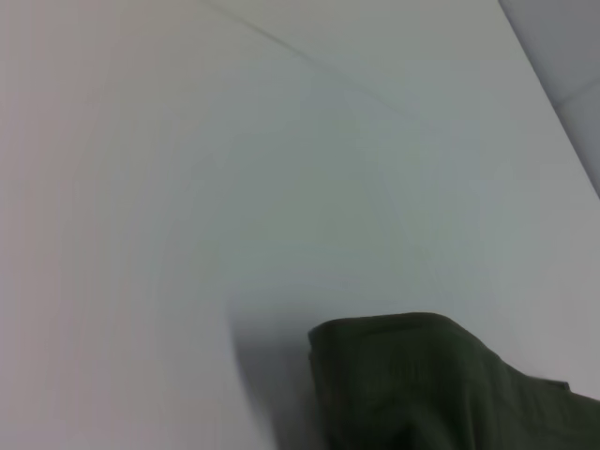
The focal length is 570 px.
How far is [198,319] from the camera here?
195 millimetres

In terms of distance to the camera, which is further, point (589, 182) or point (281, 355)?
point (589, 182)

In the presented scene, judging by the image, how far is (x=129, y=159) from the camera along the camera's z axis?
0.208 m

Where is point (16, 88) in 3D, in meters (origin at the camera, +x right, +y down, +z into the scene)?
(-0.091, -0.046, 0.189)

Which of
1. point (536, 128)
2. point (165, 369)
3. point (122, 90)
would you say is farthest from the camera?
point (536, 128)

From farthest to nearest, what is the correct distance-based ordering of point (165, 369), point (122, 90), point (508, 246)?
point (508, 246) → point (122, 90) → point (165, 369)

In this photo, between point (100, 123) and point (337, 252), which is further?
point (337, 252)

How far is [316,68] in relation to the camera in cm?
34.6

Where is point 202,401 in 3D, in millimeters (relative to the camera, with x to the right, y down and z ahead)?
(-29, 55, 180)

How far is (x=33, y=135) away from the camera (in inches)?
7.27

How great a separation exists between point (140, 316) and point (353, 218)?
0.142m

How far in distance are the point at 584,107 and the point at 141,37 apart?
698 mm

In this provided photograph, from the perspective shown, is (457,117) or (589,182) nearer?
(457,117)

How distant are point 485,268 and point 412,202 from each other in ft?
0.234

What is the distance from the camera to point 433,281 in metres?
0.319

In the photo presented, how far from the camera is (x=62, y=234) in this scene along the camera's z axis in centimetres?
17.5

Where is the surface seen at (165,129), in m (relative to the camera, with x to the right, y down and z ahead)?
(-0.051, -0.039, 0.228)

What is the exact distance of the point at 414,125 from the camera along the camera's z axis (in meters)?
0.410

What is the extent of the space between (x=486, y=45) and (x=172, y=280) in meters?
0.601

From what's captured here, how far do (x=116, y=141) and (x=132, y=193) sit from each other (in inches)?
0.86

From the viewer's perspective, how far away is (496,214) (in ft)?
1.434

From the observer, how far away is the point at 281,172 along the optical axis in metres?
0.269
